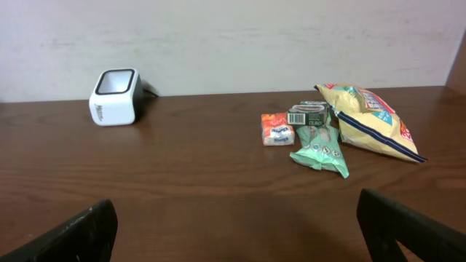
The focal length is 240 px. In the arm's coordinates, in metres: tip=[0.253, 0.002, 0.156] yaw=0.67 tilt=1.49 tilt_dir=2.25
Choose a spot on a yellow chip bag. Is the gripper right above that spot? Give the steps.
Yellow chip bag: at (374, 130)
Where the gripper would land: below the image
Error right in the image: about 0.206 m
Error up in the image: about 0.240 m
Image right, in the arm's axes = (cos(yaw), sin(yaw)) = (cos(0.67), sin(0.67)) = (0.784, 0.621)
Image up, in the arm's axes = (-sin(yaw), cos(yaw)) = (-0.621, 0.784)
Move = error right * image right + error up * image up = 0.206 * (0.784, 0.621) + 0.240 * (-0.621, 0.784) = (0.012, 0.316) m
Goal = tip + move = (0.253, 0.002) + (0.012, 0.316) = (0.265, 0.318) m
Distance to move = sqrt(0.012^2 + 0.316^2) = 0.316 m
Lined up (within 0.02 m)? 0.316 >= 0.02, so no
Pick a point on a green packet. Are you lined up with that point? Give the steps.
Green packet: at (319, 155)
Where the gripper would land: below the image
Error right in the image: about 0.120 m
Error up in the image: about 0.213 m
Image right, in the arm's axes = (cos(yaw), sin(yaw)) = (cos(0.67), sin(0.67)) = (0.784, 0.621)
Image up, in the arm's axes = (-sin(yaw), cos(yaw)) = (-0.621, 0.784)
Move = error right * image right + error up * image up = 0.120 * (0.784, 0.621) + 0.213 * (-0.621, 0.784) = (-0.038, 0.242) m
Goal = tip + move = (0.253, 0.002) + (-0.038, 0.242) = (0.215, 0.244) m
Distance to move = sqrt((-0.038)^2 + 0.242^2) = 0.245 m
Lined up (within 0.02 m)? 0.245 >= 0.02, so no
